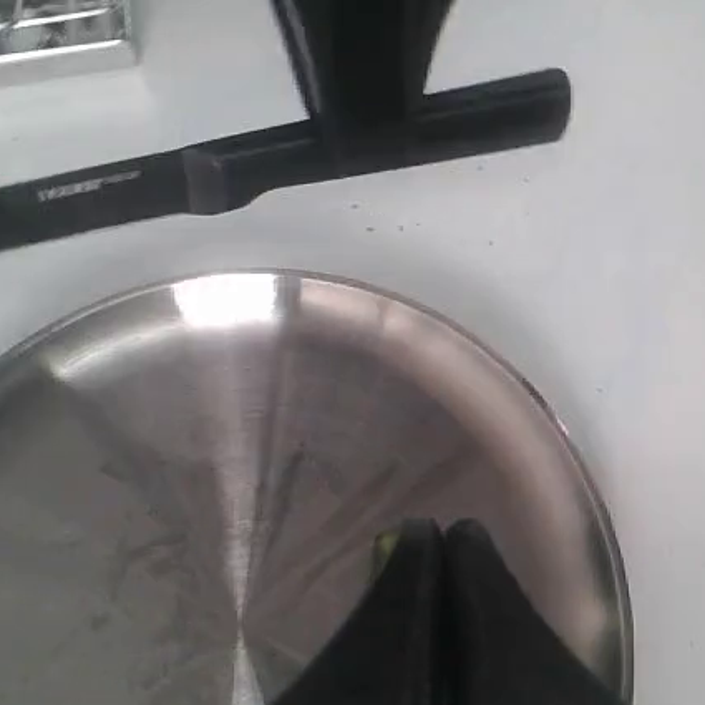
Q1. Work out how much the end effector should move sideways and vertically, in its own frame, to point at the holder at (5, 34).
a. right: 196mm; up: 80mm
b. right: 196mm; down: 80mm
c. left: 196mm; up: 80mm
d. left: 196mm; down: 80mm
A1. c

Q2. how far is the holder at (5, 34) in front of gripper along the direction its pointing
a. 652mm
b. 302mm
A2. b

